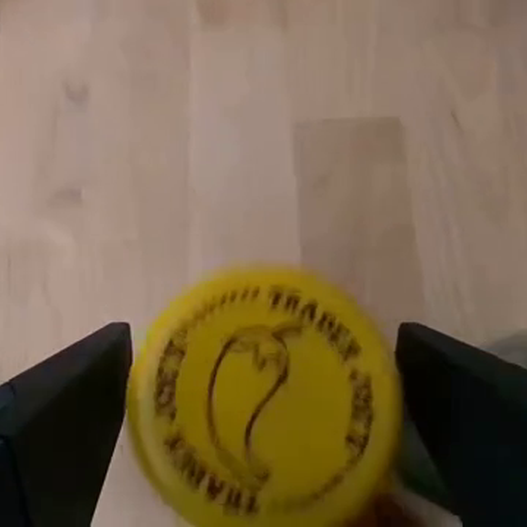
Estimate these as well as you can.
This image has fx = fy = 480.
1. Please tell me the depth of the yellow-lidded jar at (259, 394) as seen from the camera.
~3 inches
